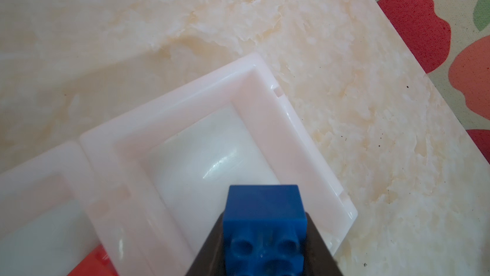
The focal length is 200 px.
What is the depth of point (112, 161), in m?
0.101
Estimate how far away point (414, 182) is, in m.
0.294
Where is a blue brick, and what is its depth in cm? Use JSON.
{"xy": [264, 219], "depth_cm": 7.7}
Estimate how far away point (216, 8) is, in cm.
24.3
